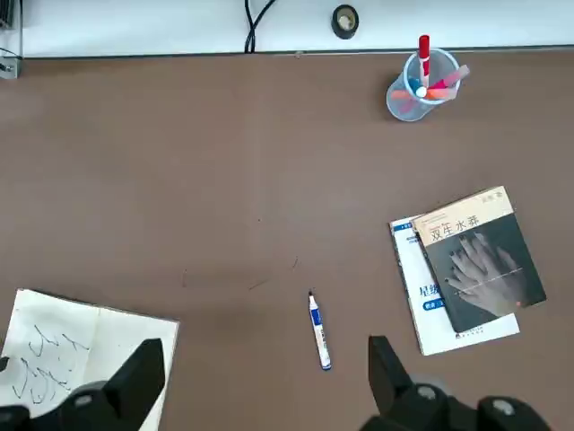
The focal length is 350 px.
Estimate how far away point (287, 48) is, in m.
0.634
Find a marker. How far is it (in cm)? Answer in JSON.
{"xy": [314, 309], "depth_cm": 59.9}
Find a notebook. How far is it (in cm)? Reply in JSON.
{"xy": [65, 345], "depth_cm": 59.0}
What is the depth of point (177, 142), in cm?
62.4
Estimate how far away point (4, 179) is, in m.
0.619
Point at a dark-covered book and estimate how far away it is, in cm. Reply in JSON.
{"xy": [479, 258], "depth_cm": 58.7}
